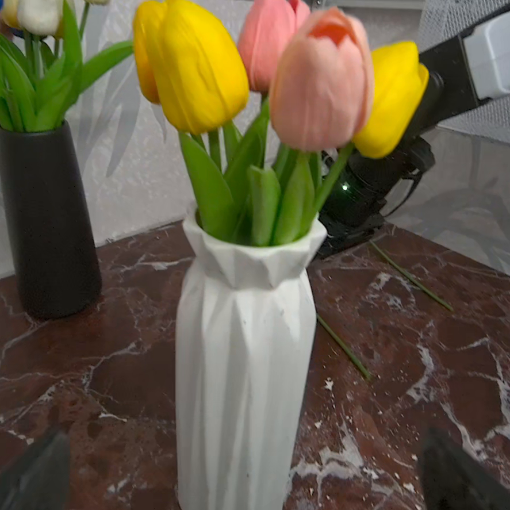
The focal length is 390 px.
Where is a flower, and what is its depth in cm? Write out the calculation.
Pixel: (319, 99)
Endpoints: (277, 68), (372, 93)
Size in pixels = √((372 − 277)² + (93 − 68)²) = 98 px
Actual size ≈ 3.3 cm
Depth = focal length × actual size ÷ size in pixels = 390 × 3.3 ÷ 98 = 13.1 cm
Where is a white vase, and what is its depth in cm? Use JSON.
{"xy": [246, 315], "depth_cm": 18.6}
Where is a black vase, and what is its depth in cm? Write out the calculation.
Pixel: (55, 257)
Endpoints: (34, 132), (64, 316)
Size in pixels = √((64 − 34)² + (316 − 132)²) = 186 px
Actual size ≈ 20.5 cm
Depth = focal length × actual size ÷ size in pixels = 390 × 20.5 ÷ 186 = 43.0 cm
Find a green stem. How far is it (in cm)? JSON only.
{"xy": [331, 332], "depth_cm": 48.4}
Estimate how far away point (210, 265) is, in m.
0.185
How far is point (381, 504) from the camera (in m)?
0.318
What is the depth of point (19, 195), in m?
0.404
